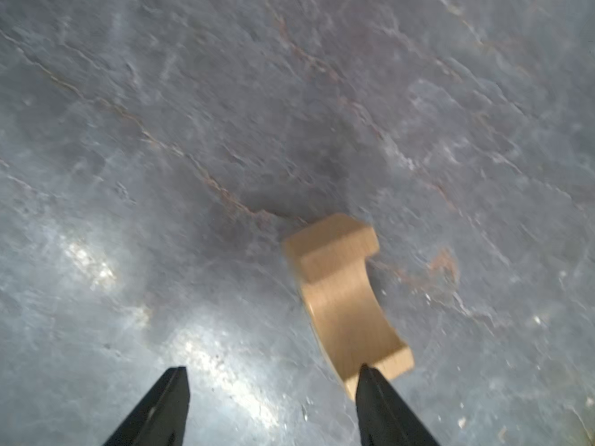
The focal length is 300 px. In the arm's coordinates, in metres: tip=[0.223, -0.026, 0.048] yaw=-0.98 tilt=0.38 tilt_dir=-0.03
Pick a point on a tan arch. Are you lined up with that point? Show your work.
Tan arch: pixel (342, 294)
Going straight down, the gripper lands at: (248, 324)
Error right in the image ≈ 0.039 m
Error up in the image ≈ 0.013 m
Image right, in the arm's axes = (cos(yaw), sin(yaw)) = (cos(-0.98), sin(-0.98)) = (0.557, -0.830)
Image up, in the arm's axes = (-sin(yaw), cos(yaw)) = (0.830, 0.557)
Move = error right * image right + error up * image up = 0.039 * (0.557, -0.830) + 0.013 * (0.830, 0.557) = (0.033, -0.025) m
New position = tip + move = (0.223, -0.026) + (0.033, -0.025) = (0.256, -0.051) m
Length of the move = sqrt(0.033^2 + (-0.025)^2) = 0.041 m
Lined up (within 0.02 m)? 0.041 >= 0.02, so no
